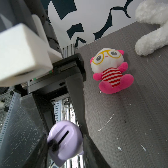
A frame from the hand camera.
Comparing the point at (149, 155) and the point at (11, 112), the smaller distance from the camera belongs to the point at (149, 155).
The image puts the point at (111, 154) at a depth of 30.3 cm.
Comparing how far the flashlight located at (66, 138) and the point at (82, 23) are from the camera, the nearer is the flashlight located at (66, 138).
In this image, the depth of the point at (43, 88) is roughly 11.2 cm.
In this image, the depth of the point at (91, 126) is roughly 35.8 cm.
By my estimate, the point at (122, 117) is 34.5 cm from the camera.
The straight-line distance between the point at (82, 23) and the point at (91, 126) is 53.5 cm.
